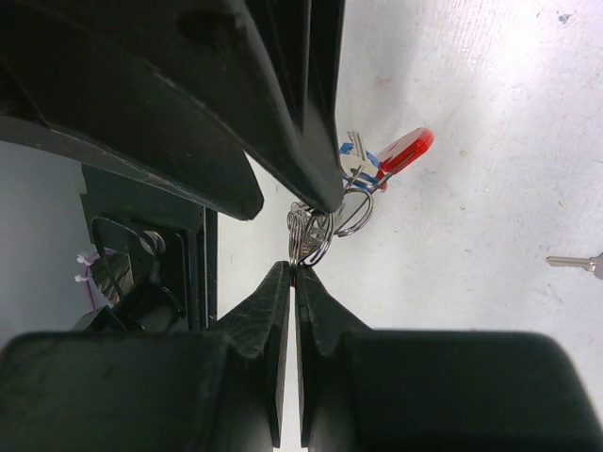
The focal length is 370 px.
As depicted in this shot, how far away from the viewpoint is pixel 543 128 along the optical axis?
9.64 inches

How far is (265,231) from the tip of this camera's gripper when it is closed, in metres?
0.204

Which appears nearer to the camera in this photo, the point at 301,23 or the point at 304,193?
the point at 301,23

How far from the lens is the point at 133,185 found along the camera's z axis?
1.205 ft

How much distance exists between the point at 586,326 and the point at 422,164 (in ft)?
0.636

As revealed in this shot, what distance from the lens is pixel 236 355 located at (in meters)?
0.041

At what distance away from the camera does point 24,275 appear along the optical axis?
0.502m

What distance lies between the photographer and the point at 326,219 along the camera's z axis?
142 mm

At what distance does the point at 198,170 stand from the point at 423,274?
26.2 centimetres

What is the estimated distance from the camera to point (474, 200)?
0.280 meters

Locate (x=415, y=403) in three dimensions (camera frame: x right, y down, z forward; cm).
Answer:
(0.9, 1.4, 3.0)

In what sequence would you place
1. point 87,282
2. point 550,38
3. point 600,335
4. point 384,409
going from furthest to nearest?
point 87,282, point 600,335, point 550,38, point 384,409

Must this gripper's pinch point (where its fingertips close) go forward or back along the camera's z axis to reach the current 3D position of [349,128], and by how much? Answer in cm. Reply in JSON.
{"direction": "forward", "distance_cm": 13.3}

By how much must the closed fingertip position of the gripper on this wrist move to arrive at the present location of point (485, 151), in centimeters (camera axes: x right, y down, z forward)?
(13.5, -7.1, 11.2)

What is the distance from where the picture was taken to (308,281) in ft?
0.389

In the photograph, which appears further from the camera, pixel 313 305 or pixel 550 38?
pixel 550 38

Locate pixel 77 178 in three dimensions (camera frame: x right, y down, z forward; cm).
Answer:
(-23.3, -4.9, 38.7)

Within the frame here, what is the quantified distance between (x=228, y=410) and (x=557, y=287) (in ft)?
1.084

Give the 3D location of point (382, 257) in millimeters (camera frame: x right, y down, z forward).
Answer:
(73, 29, 326)

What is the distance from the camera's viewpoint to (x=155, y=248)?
0.387 m

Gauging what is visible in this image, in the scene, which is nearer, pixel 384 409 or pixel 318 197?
pixel 384 409

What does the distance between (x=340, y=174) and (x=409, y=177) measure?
182mm

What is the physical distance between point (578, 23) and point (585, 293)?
19.7cm

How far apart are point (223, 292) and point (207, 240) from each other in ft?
0.210

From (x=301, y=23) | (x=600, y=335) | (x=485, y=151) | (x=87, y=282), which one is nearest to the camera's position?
(x=301, y=23)

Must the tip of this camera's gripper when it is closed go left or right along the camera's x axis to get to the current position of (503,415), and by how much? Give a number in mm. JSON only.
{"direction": "right", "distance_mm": 19}

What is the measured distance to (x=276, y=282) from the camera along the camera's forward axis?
117mm
